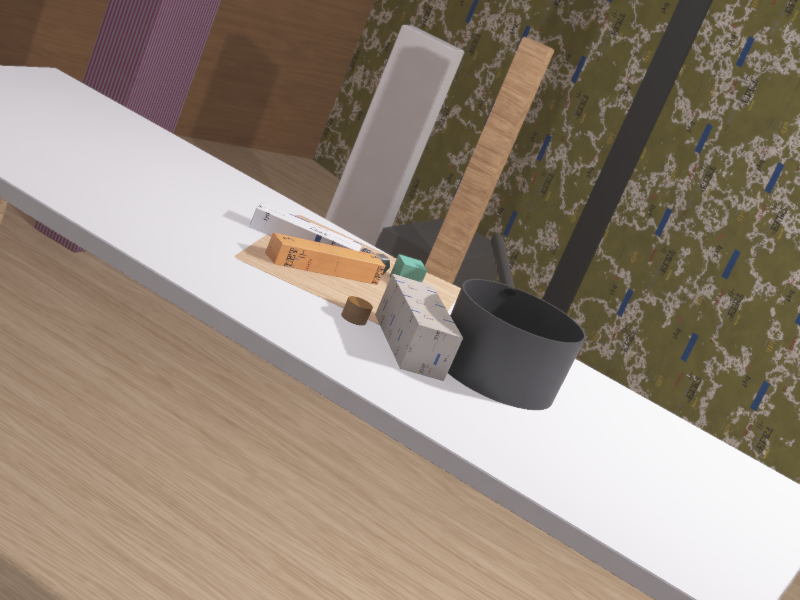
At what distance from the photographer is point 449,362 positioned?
2.076 meters

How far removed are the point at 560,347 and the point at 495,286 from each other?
7.69 inches

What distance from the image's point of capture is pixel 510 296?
2.250 metres

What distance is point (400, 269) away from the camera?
7.889 feet

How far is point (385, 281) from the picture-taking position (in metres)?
2.412

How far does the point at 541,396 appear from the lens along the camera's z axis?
2.118 meters

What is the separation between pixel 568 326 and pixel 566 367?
0.109 meters

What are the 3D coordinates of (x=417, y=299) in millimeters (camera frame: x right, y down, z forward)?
(26, -1, 2144)

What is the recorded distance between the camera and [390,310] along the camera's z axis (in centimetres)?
217.2

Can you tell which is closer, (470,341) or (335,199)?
(470,341)

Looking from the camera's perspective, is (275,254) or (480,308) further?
(275,254)

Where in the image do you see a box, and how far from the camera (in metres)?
(296, 227), 2.385 metres

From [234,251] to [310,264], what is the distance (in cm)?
12.6

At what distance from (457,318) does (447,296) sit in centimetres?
34.7

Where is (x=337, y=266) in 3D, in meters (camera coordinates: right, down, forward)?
(-0.100, -0.054, 2.324)

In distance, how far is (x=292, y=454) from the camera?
146.12 inches

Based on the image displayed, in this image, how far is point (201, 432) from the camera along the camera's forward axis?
362.4 centimetres
